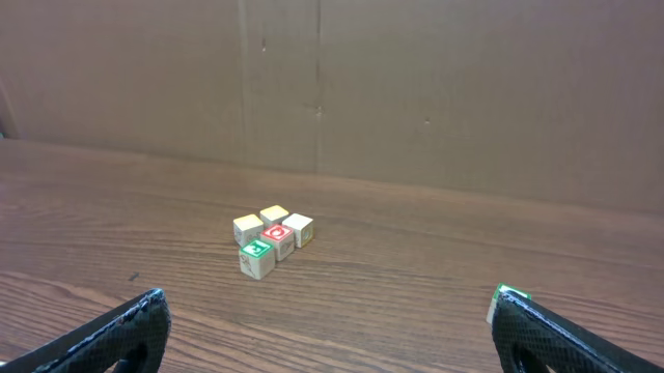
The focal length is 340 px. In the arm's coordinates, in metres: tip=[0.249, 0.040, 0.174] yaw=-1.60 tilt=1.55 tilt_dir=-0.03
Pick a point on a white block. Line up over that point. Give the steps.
White block: pixel (301, 223)
Where the gripper would land: below the image
Offset right in the image ≈ -0.034 m
Offset up in the image ≈ 0.298 m
Image right, in the arm's axes = (cos(yaw), sin(yaw)) = (cos(-1.60), sin(-1.60)) = (-0.029, -1.000)
Image up, in the arm's axes = (-sin(yaw), cos(yaw)) = (1.000, -0.029)
Move = offset right × image right + offset up × image up = -0.034 × (-0.029, -1.000) + 0.298 × (1.000, -0.029) = (0.299, 0.025) m
Target = tip + move = (0.249, 0.040) + (0.299, 0.025) = (0.548, 0.065) m
Distance to move = √(0.299² + 0.025²) = 0.300 m
Lined up before the move (within 0.02 m)? 0.300 ≥ 0.02, so no
